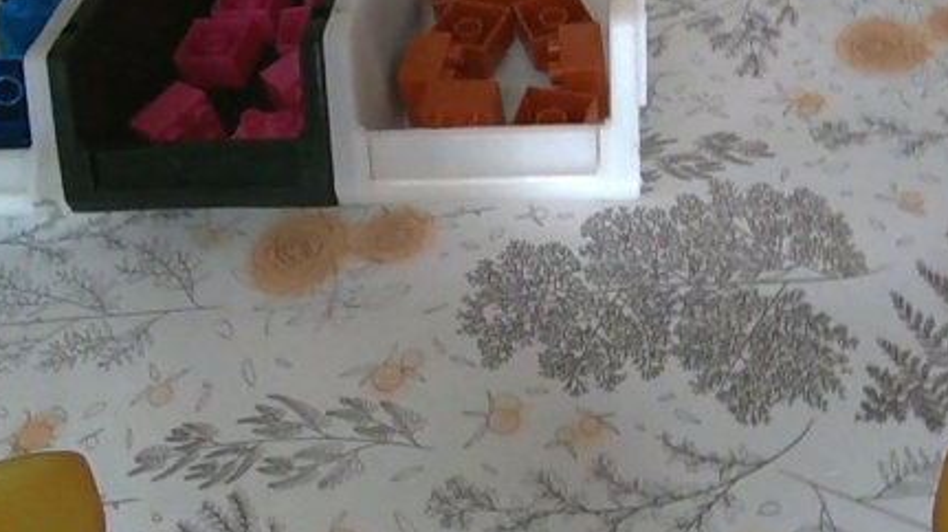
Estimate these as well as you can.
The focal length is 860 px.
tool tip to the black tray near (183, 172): 29.3 cm
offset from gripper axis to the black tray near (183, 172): left 13.2 cm / down 8.0 cm
